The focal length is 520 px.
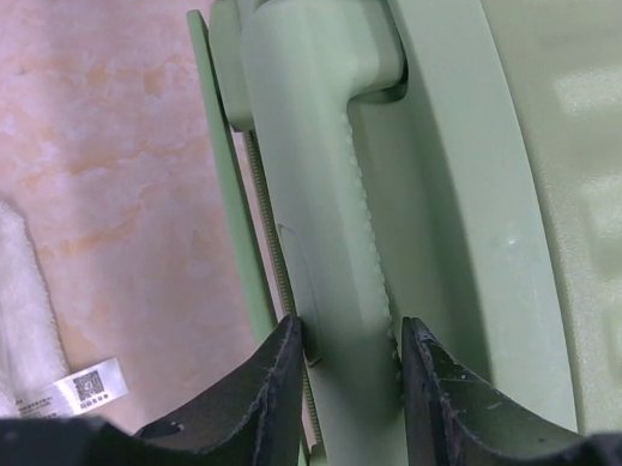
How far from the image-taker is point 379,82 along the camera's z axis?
139mm

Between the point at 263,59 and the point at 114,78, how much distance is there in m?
0.266

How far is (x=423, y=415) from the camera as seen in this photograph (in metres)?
0.079

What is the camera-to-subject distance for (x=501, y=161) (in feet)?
0.426

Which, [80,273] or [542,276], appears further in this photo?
[80,273]

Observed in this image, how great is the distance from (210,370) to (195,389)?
16mm

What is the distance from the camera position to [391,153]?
0.144 m

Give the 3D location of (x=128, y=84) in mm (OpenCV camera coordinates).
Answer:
(-124, -102, 371)

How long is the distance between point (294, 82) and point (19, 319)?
28.2 cm

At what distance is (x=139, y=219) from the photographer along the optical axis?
360 mm

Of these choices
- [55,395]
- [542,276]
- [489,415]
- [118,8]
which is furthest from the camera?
[118,8]

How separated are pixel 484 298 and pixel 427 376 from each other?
0.041 meters

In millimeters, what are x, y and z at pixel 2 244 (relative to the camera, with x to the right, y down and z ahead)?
(-190, 8, 337)

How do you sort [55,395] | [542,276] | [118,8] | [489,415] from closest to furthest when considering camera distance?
[489,415]
[542,276]
[55,395]
[118,8]

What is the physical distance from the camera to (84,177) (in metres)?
0.361

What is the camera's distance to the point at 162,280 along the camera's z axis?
357 millimetres

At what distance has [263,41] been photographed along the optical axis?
0.461 ft

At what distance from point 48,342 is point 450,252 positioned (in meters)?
0.294

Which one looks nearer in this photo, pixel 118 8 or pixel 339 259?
pixel 339 259

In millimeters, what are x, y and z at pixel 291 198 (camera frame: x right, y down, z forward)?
(-5, -9, 139)

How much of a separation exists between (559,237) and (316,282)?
0.065 metres

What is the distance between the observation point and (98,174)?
36.2 cm
